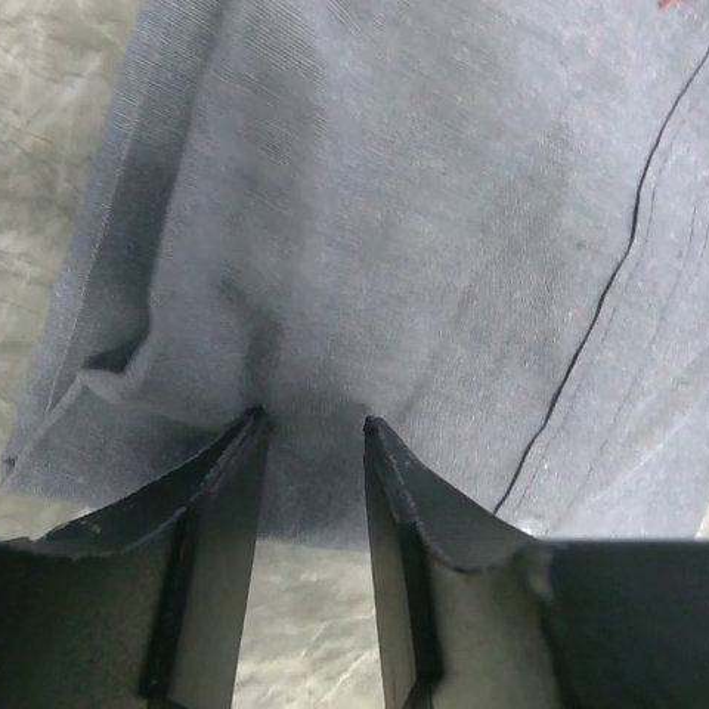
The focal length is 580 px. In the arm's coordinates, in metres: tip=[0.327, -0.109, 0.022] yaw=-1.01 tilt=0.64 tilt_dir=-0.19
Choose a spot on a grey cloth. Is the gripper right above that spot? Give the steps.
Grey cloth: pixel (488, 225)
Going straight down, the gripper lands at: (296, 407)
Error right in the image ≈ 0.058 m
Error up in the image ≈ 0.046 m
Image right, in the arm's axes = (cos(yaw), sin(yaw)) = (cos(-1.01), sin(-1.01)) = (0.532, -0.847)
Image up, in the arm's axes = (-sin(yaw), cos(yaw)) = (0.847, 0.532)
Move = error right × image right + error up × image up = 0.058 × (0.532, -0.847) + 0.046 × (0.847, 0.532) = (0.070, -0.025) m
Target = tip + move = (0.327, -0.109) + (0.070, -0.025) = (0.397, -0.134) m
Length of the move = √(0.070² + (-0.025)²) = 0.074 m
Lined up (within 0.02 m)? 0.074 ≥ 0.02, so no
